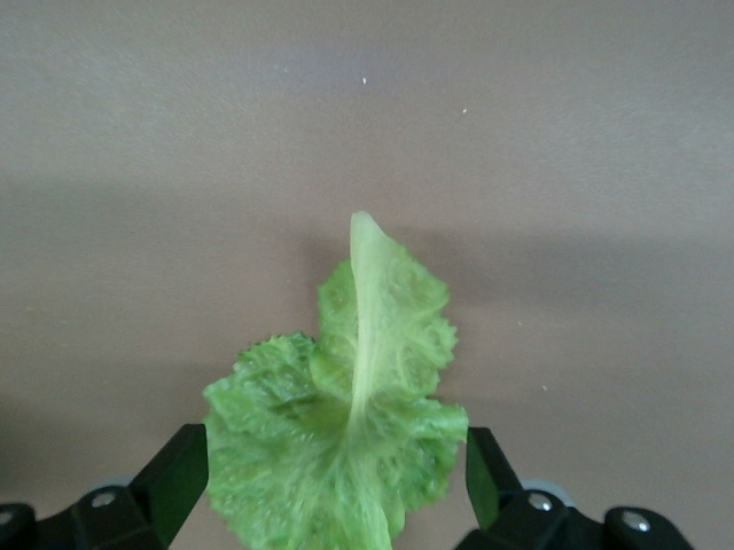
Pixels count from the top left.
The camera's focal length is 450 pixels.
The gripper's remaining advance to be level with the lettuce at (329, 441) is 0.017 meters.
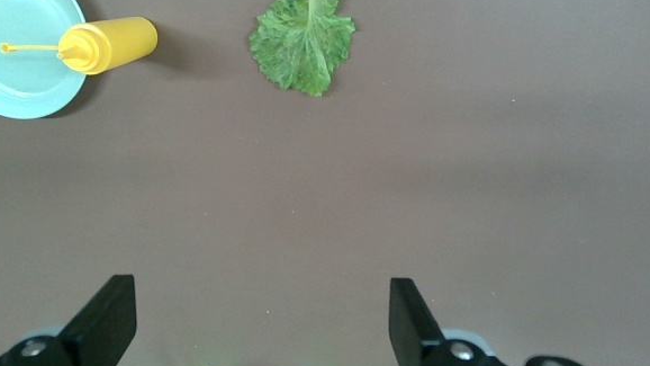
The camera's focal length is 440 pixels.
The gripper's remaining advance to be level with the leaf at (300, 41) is 0.368 meters.
